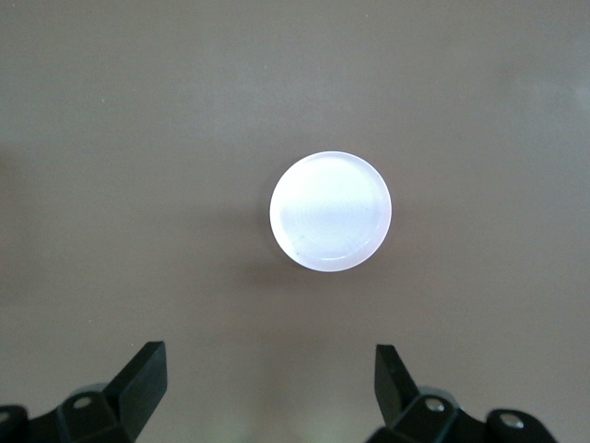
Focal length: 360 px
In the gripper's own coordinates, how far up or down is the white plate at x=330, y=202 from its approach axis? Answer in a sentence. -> I'd say 4.6cm up.
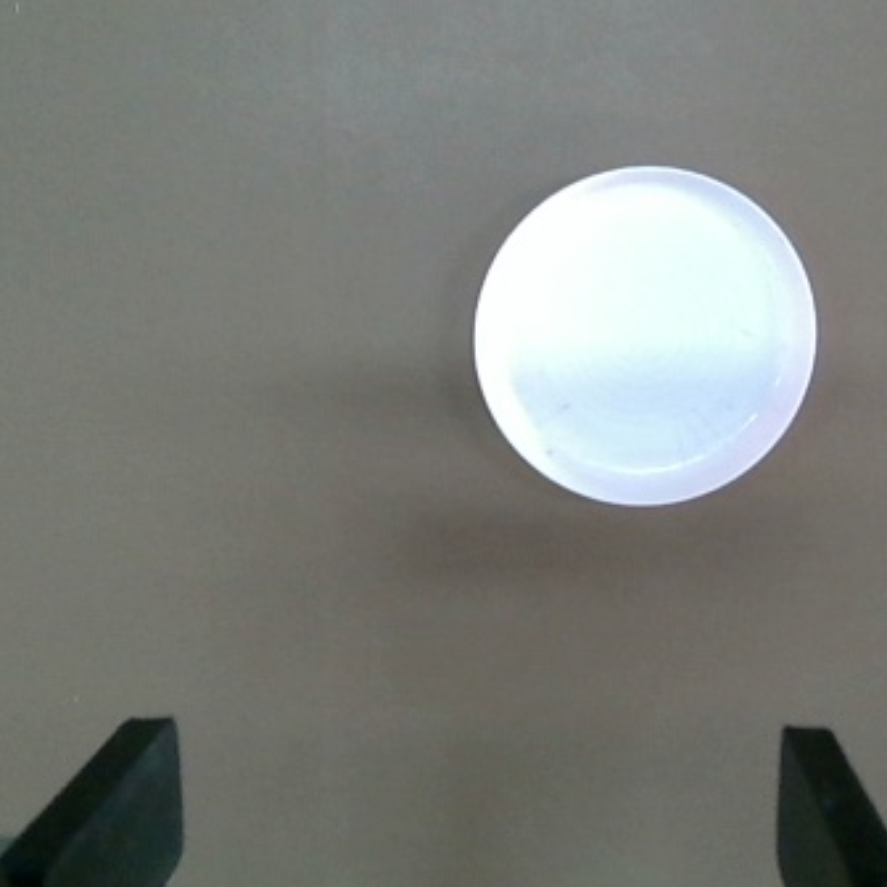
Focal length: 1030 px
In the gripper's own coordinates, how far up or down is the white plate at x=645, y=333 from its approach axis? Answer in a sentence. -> I'd say 3.8cm up.
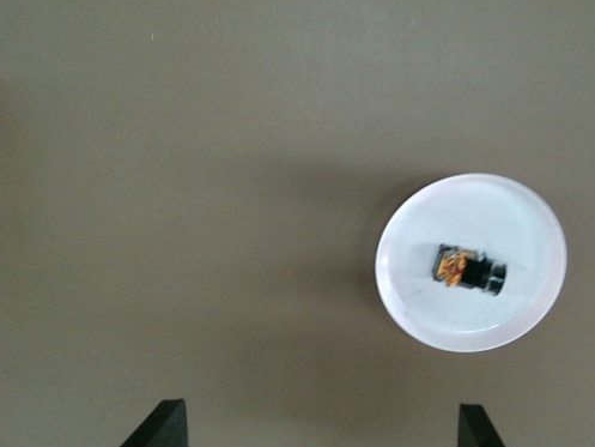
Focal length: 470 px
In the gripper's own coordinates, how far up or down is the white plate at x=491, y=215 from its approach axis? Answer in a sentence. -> I'd say 5.6cm up.
